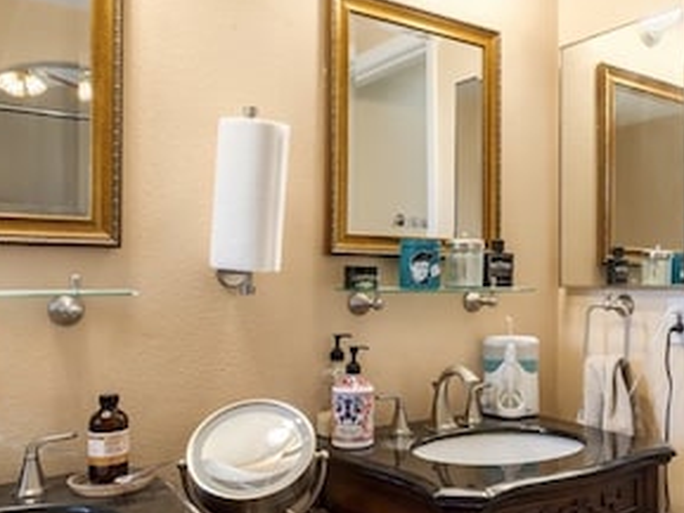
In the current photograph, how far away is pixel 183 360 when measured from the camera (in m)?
1.49

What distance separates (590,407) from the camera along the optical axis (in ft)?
5.64

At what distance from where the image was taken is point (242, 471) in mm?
1296

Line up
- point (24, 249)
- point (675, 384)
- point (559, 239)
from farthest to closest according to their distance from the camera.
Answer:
point (559, 239)
point (675, 384)
point (24, 249)

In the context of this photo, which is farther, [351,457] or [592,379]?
[592,379]

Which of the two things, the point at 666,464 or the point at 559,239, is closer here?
the point at 666,464

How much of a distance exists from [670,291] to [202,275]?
1088mm

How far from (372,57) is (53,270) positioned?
2.77 feet

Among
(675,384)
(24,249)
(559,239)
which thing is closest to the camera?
(24,249)

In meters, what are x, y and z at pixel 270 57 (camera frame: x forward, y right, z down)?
(1.61, -0.14, -0.43)

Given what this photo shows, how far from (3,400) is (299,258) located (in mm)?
613

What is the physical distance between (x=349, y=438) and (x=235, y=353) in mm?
298

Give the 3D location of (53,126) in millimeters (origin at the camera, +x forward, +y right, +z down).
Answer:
(1398, -506, -233)

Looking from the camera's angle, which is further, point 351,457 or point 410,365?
point 410,365

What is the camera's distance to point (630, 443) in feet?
4.82

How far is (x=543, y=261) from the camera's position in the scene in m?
1.97

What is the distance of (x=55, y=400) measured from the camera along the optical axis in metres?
1.38

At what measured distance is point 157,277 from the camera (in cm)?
147

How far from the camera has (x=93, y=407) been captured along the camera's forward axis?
1413 mm

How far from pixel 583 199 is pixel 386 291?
2.08 ft

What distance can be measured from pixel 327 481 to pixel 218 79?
2.88 feet

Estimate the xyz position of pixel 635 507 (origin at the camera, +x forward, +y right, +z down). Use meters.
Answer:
(1.38, 0.60, 0.52)

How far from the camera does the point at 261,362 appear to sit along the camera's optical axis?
62.0 inches
